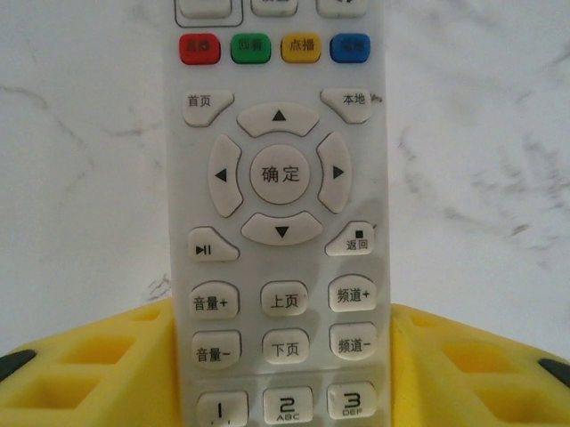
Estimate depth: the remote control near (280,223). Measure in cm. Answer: It's 7.2 cm away.
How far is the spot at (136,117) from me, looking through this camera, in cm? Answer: Approximately 15.5 cm.
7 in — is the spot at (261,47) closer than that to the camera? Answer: Yes
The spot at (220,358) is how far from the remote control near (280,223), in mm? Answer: About 31 mm apart.
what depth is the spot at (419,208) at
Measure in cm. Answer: The spot at (419,208) sits about 20.3 cm away.
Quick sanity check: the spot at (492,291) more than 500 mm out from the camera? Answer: No
